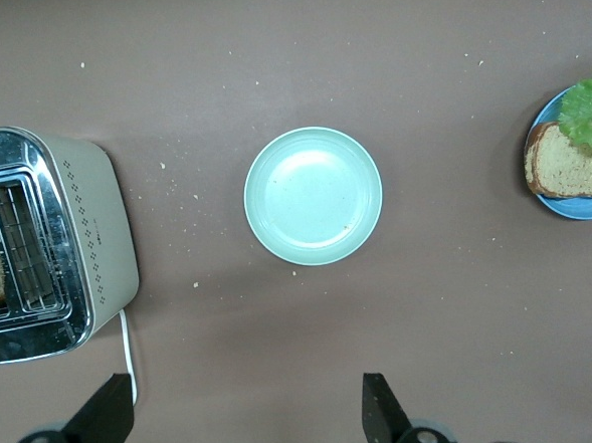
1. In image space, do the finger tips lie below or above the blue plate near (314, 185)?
below
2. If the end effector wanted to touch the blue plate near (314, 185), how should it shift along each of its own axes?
6.9 cm right, 9.8 cm up and 41.8 cm forward
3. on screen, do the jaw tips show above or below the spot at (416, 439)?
above
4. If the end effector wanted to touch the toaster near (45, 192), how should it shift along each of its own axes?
22.3 cm left, 8.4 cm up and 23.8 cm forward
